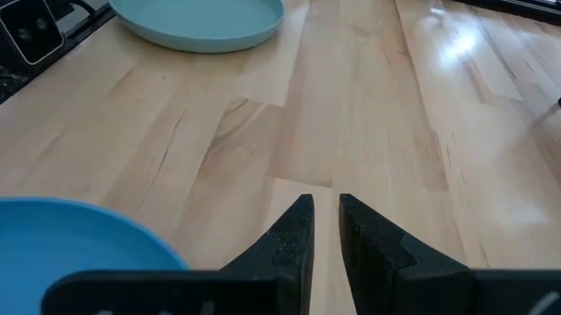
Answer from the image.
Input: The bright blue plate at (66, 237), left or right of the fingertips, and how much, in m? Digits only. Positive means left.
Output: +0.124
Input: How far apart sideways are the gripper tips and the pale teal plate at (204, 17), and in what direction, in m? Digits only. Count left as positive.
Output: +0.121
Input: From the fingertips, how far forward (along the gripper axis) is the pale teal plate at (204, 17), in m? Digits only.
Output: 0.281
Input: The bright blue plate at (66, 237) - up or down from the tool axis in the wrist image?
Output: down
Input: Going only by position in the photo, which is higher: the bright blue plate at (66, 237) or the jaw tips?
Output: the jaw tips
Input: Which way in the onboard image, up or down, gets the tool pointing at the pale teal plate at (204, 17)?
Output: up
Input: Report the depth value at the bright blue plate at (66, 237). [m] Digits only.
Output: 0.147
